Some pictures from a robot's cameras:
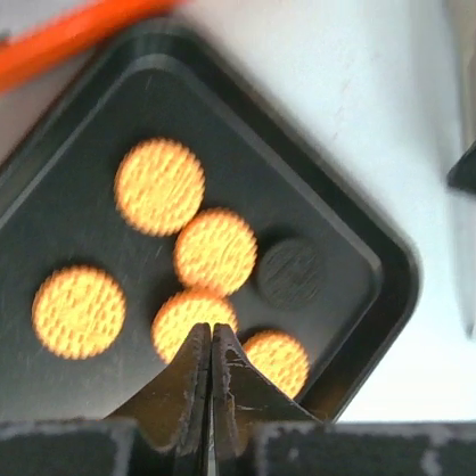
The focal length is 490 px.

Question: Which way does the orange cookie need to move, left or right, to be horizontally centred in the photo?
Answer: right

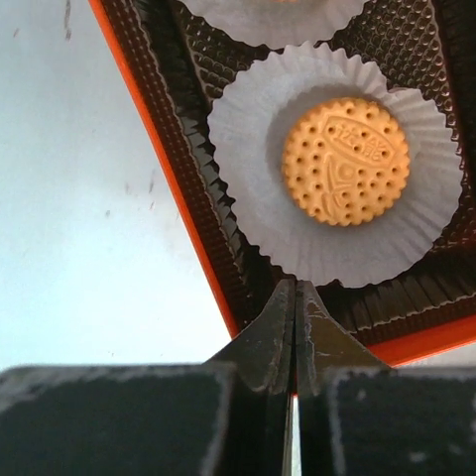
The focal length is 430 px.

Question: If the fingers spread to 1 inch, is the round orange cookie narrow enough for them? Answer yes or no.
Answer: no

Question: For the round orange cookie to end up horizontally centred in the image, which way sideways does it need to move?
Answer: left

